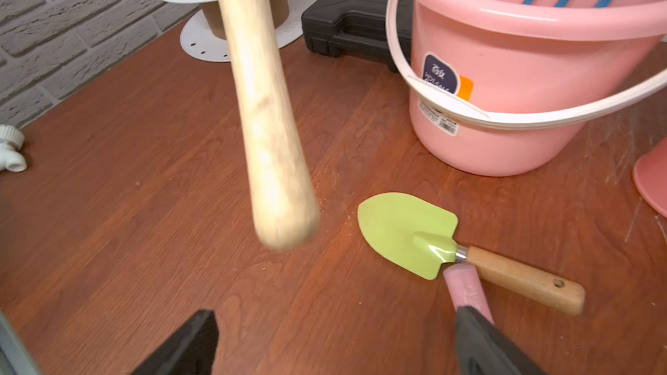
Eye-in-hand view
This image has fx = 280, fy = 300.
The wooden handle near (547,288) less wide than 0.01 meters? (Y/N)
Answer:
N
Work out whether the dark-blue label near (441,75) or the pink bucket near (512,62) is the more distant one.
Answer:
dark-blue label
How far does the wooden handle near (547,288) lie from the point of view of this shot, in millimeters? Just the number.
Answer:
209
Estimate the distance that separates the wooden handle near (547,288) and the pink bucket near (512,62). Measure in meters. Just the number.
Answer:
0.160
